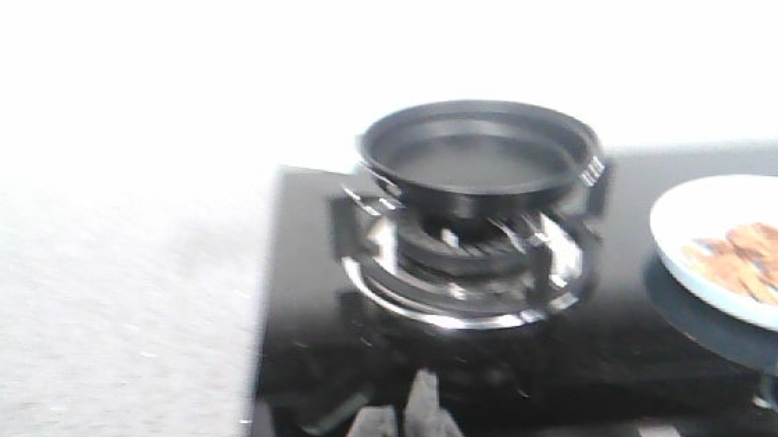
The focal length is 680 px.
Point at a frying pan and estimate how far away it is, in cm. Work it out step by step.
Location: (470, 158)
Edge pixels: (367, 166), (600, 150)
Span in pixels = sqrt((600 - 367)^2 + (166 - 150)^2) = 234 px
Actual span ≈ 15.7 cm
Distance = focal length * actual span / span in pixels = 680 * 15.7 / 234 = 45.6 cm
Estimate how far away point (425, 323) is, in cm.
44.0
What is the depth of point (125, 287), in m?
0.490
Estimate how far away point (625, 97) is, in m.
0.736
